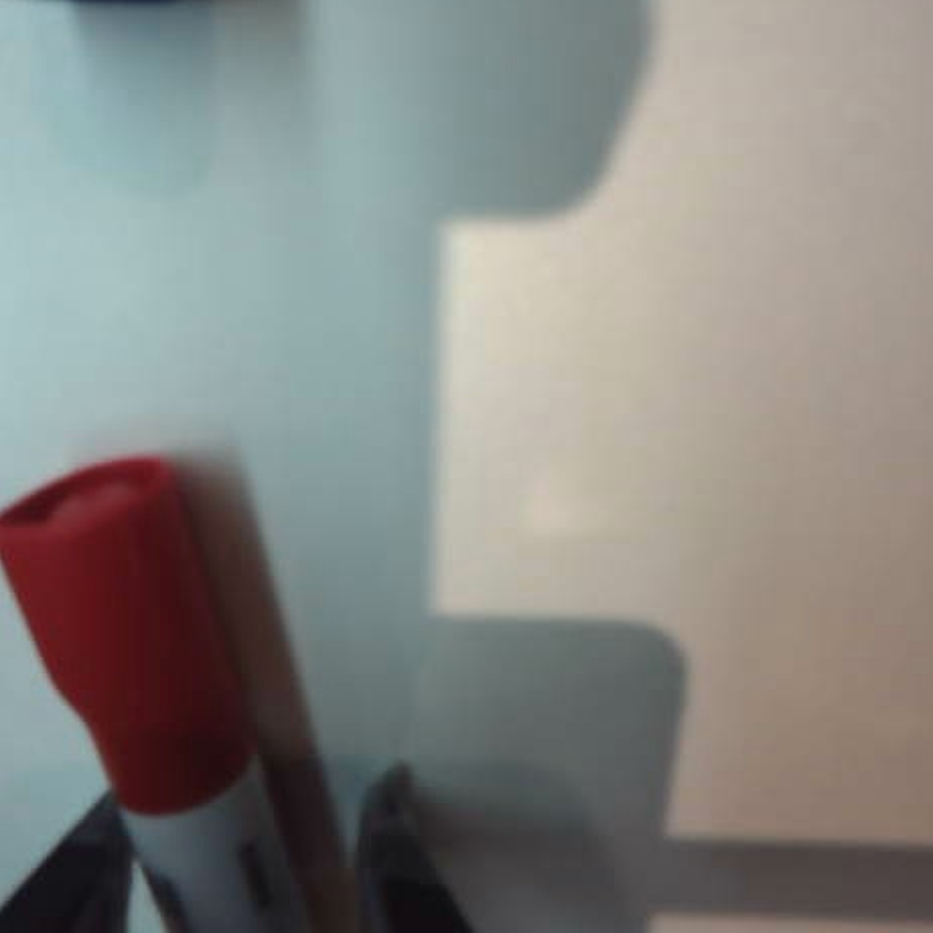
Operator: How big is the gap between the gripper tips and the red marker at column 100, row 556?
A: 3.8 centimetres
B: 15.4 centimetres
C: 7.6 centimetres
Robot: A
